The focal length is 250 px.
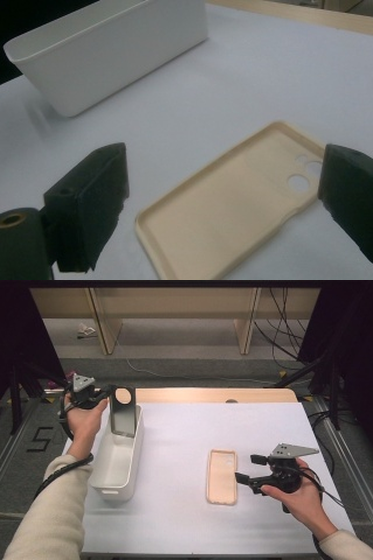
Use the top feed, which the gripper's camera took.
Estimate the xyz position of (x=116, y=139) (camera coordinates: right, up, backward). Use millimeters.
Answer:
(-82, 1, -303)

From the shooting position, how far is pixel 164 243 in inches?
7.86

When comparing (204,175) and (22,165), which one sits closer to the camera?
(204,175)

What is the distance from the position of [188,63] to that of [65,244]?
0.345m

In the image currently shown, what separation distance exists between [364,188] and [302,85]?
24.3 centimetres

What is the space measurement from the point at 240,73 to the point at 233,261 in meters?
0.237

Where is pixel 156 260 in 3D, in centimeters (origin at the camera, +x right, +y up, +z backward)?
(-2.2, -9.0, -18.9)

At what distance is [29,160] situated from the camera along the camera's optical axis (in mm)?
315

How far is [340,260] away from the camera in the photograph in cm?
16.0

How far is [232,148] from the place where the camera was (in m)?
0.238

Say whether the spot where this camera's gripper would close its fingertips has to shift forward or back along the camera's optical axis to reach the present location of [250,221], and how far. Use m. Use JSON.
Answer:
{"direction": "forward", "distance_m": 0.082}

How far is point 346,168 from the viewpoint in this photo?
0.080 m

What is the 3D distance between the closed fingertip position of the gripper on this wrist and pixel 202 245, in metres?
0.107

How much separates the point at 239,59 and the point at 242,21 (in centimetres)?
12.6

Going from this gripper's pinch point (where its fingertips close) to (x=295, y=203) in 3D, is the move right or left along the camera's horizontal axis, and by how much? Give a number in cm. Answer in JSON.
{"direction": "right", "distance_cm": 7.0}

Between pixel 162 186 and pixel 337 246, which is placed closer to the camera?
pixel 337 246

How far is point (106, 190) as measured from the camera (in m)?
0.080

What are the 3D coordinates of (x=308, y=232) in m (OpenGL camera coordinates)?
(0.088, -0.067, -0.177)

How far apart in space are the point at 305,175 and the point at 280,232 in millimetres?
55

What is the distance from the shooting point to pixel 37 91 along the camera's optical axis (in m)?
0.432

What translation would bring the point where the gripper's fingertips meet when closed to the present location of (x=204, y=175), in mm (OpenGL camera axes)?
(2, -26, -120)

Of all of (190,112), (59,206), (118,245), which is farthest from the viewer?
(190,112)

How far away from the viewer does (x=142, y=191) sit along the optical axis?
0.790 ft

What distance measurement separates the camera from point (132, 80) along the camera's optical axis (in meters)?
0.371

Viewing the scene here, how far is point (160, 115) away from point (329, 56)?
227 millimetres

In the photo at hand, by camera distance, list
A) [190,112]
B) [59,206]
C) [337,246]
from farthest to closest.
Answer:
[190,112] → [337,246] → [59,206]

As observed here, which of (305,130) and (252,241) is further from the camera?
(305,130)
